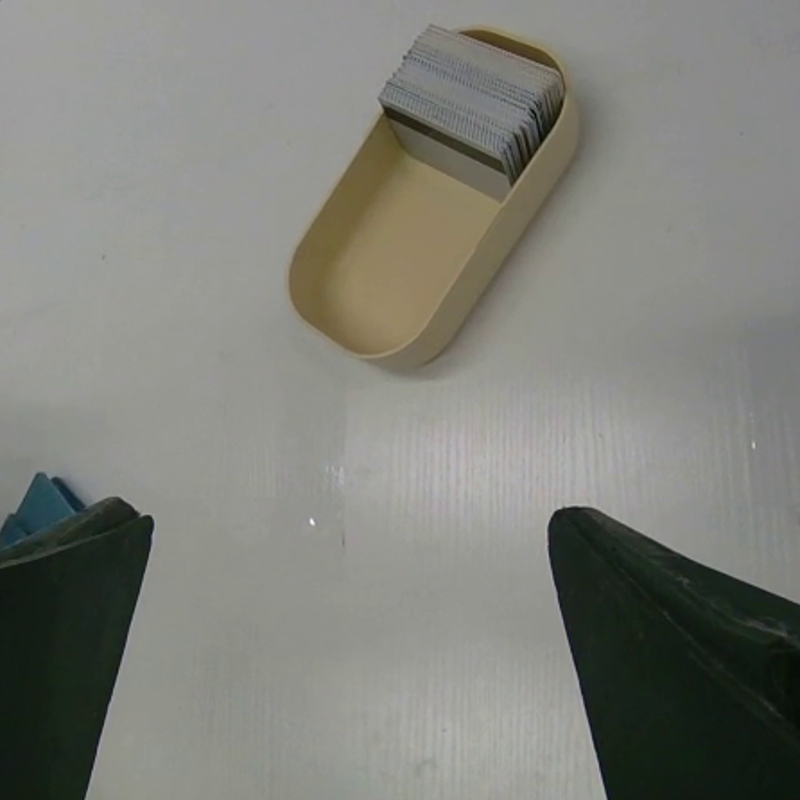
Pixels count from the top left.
is the tan oval dish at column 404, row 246 on the gripper's right side
(yes/no) -> yes
How far is the tan oval dish beyond where the jaws currently end, along the gripper axis? (Unit: cm) -> approx. 27.0 centimetres
